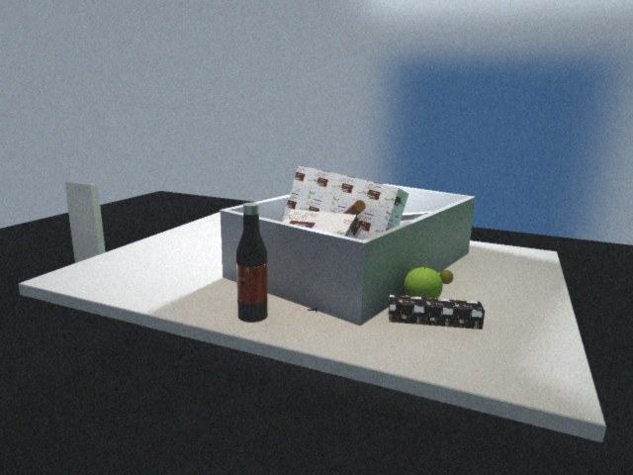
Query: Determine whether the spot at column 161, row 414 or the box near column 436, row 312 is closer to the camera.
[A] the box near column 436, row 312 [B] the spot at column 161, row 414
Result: [A]
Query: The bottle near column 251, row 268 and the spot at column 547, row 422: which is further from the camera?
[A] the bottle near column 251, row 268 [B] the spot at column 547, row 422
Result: [A]
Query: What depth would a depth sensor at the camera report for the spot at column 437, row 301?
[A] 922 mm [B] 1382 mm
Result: [A]
